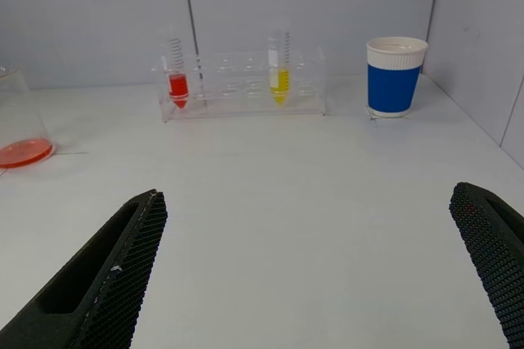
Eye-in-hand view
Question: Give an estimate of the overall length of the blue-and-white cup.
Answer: 11.0 cm.

